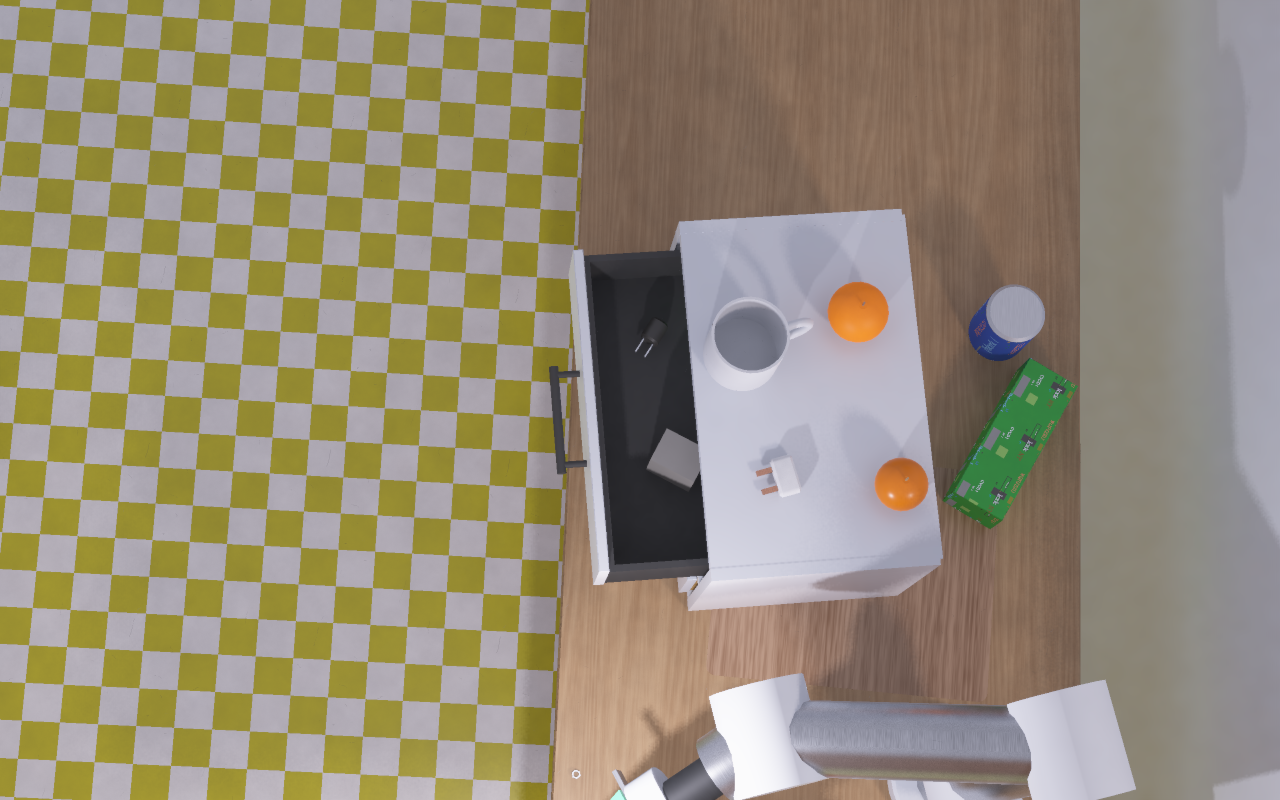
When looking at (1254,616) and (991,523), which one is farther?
(991,523)

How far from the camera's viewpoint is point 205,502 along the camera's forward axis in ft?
11.526

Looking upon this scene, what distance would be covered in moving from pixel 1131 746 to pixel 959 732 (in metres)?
0.816

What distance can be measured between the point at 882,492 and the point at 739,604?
32.0 centimetres

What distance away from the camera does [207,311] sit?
357.6 centimetres

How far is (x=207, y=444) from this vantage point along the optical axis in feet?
11.589

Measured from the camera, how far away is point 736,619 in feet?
9.449

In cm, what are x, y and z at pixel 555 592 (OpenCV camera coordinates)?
(-12.8, 29.2, 352.6)

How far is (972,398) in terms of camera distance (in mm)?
2965

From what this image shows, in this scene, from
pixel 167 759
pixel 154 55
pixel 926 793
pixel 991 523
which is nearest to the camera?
pixel 926 793

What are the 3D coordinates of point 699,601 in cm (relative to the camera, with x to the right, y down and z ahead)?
(7.1, 24.2, 279.2)

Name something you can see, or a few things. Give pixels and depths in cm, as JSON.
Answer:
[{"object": "block", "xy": [676, 460], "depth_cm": 270.5}, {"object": "mug", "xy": [749, 342], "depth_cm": 267.8}]

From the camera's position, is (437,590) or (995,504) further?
(437,590)

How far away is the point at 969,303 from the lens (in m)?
2.992

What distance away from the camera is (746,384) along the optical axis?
2.636m

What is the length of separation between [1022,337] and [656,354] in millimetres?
459

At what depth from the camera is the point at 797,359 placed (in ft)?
8.802

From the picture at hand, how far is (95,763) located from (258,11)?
1.196 metres
